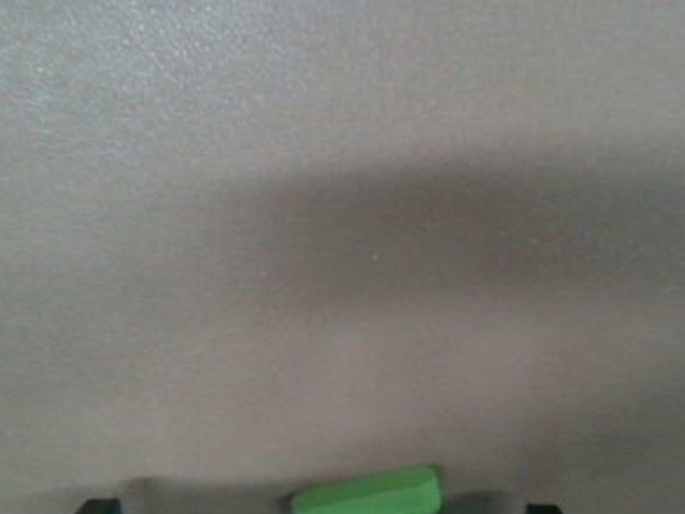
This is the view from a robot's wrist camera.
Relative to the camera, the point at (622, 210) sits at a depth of 14.1 centimeters.
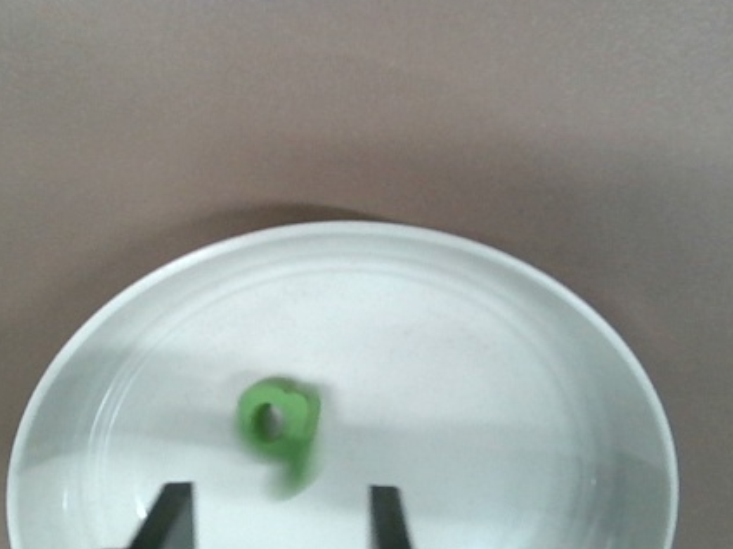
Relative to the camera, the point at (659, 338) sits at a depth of 21.1 centimeters.
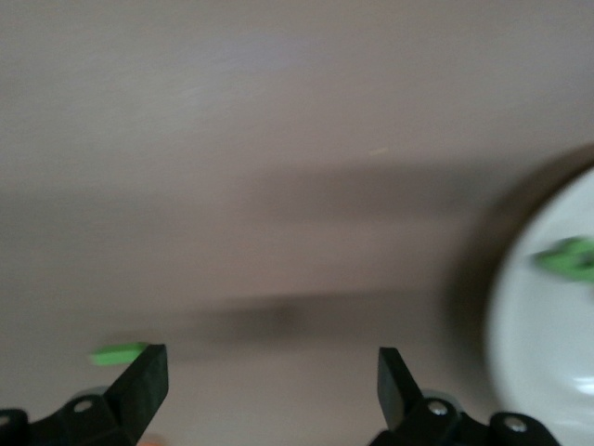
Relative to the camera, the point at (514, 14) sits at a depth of 17.7 centimeters.
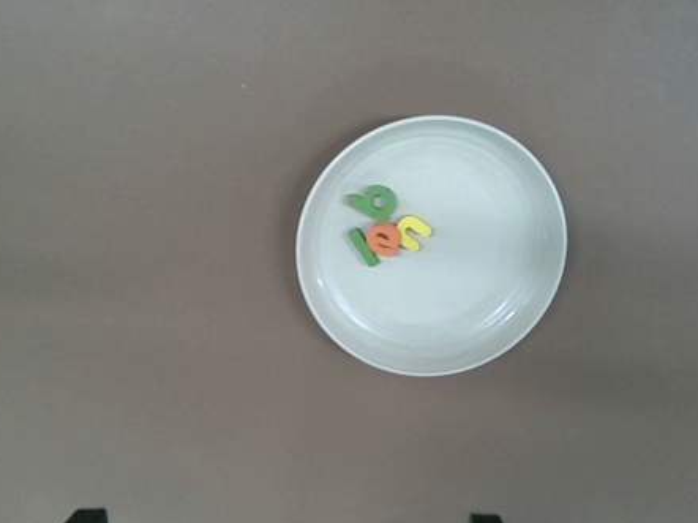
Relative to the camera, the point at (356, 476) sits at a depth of 53.6 centimeters.
